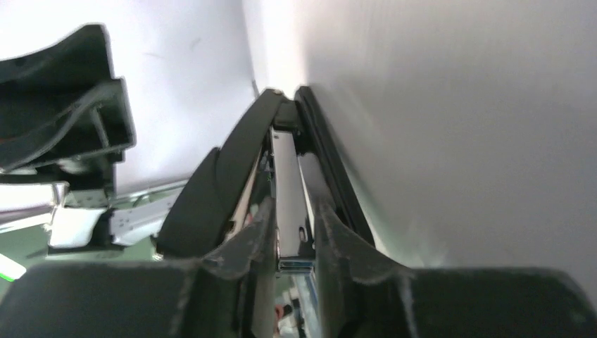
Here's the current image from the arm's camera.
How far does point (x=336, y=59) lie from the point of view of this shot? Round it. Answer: 16cm.
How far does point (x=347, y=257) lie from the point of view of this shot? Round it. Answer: 8cm.
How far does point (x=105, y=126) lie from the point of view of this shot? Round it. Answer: 26cm.
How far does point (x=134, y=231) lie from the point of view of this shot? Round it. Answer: 56cm.
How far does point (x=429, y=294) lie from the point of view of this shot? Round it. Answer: 3cm.
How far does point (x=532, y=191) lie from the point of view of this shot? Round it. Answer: 6cm.
